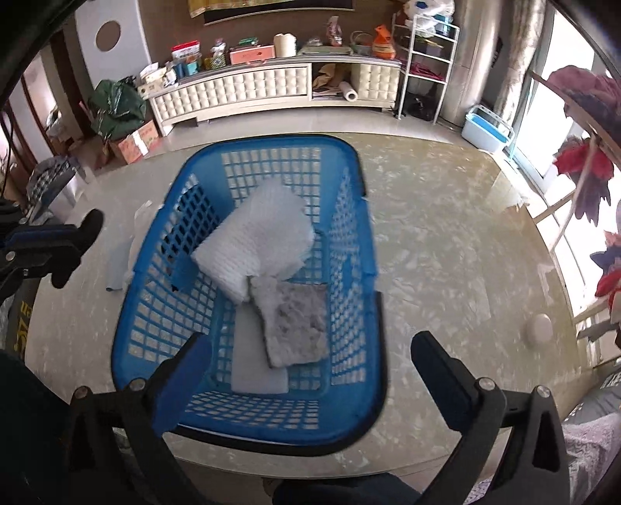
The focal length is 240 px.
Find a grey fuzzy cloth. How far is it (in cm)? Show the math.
Pixel: (293, 322)
Edges: (263, 322), (326, 320)
Size in the image = sqrt((326 - 263)**2 + (322 - 320)**2) = 63 px
Actual size ~ 6.9 cm
Distance from the camera = focal length * actual size / size in the image = 240 * 6.9 / 63 = 26.3 cm
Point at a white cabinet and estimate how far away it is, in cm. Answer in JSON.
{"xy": [271, 89], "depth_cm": 124.4}
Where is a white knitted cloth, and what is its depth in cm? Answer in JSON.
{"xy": [255, 241], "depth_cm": 25.0}
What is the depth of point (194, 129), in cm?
135.7
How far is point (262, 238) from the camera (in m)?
0.253
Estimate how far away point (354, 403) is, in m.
0.121
